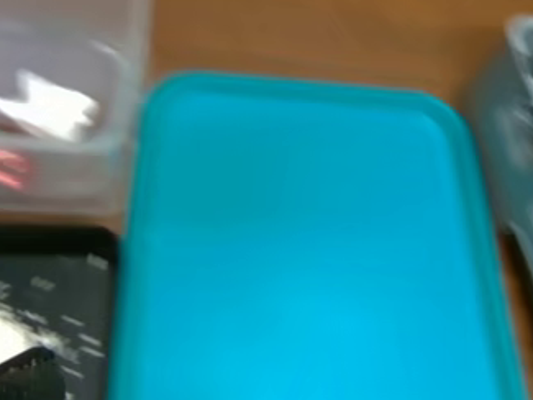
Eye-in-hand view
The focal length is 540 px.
Q: After a 12 centimetres push forward along its pointing axis, is the end effector still shy of the teal tray at pixel [315, 359]? Return a boolean.
A: true
